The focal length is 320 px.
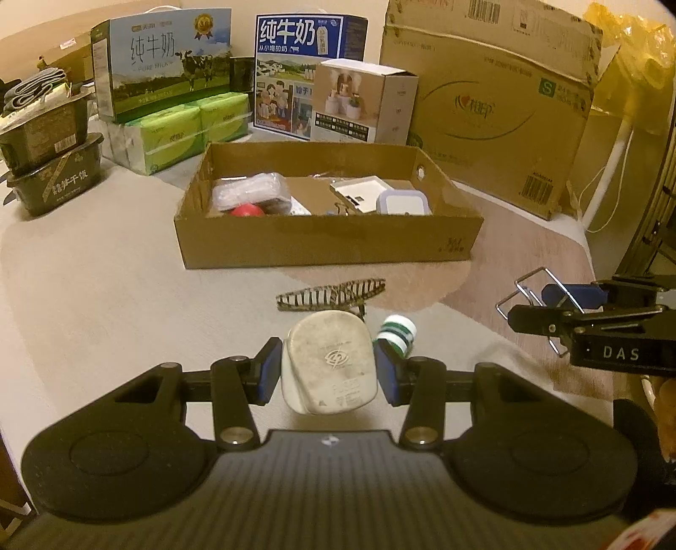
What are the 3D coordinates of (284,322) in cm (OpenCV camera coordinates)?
(-4.1, 4.8, 27.6)

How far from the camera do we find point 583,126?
358 mm

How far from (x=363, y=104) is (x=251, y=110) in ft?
1.12

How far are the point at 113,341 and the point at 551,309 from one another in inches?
13.54

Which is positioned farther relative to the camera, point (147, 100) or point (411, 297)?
point (147, 100)

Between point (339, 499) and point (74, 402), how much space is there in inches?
10.35

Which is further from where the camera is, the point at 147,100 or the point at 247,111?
the point at 247,111

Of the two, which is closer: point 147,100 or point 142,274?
point 142,274

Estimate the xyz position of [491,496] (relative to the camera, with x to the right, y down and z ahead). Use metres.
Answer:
(0.028, 0.040, 0.039)

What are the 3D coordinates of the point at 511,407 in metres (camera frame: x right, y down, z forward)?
(0.045, 0.034, 0.063)

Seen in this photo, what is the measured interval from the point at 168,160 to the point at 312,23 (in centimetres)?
36.9

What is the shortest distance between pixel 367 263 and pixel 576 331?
0.24 metres

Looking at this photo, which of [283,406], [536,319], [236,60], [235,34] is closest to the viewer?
[536,319]

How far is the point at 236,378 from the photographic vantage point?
8.8 centimetres

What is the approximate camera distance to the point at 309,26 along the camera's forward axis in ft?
1.53

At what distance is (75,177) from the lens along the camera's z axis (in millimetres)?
392

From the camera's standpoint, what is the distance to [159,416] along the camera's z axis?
0.06 meters

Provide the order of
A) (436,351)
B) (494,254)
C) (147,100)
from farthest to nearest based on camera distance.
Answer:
(147,100), (494,254), (436,351)

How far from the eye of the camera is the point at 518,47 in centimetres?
34.9

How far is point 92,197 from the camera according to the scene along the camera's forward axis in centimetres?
40.8

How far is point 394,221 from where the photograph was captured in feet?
1.01

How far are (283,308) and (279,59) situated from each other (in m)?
0.54

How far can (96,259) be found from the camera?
0.996 feet
